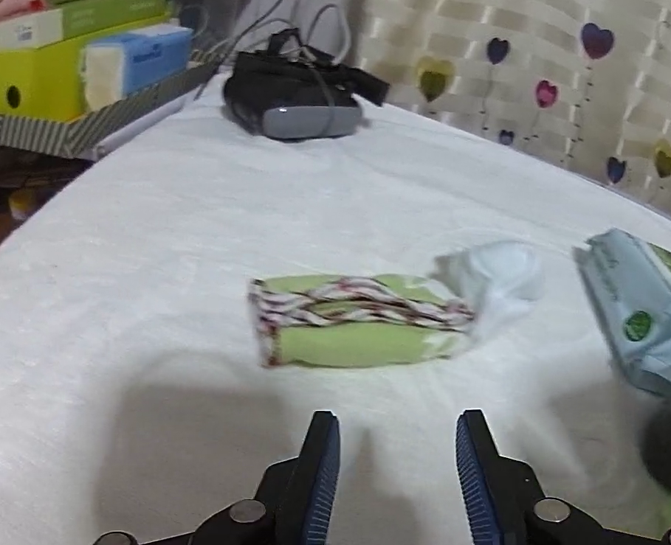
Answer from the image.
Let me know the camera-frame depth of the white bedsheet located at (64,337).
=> 210 mm
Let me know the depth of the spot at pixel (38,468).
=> 153 mm
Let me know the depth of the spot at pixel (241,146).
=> 414 mm
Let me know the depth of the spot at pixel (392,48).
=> 615 mm
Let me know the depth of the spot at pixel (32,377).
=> 186 mm
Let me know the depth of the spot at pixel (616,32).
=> 576 mm
